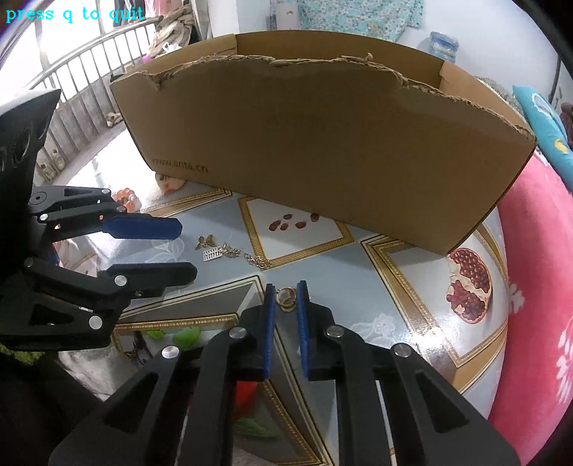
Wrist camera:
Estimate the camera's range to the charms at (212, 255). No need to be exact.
0.15 meters
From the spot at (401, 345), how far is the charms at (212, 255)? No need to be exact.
0.13 meters
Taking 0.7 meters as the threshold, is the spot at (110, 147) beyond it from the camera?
No
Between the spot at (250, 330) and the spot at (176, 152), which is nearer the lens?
The spot at (250, 330)
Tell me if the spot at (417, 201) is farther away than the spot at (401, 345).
Yes
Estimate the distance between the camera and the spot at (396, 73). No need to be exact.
0.06 meters
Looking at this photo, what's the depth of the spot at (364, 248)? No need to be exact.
0.15 meters
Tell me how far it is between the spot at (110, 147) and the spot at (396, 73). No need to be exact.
0.41 meters
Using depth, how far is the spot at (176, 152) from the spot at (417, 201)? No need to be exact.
0.18 meters
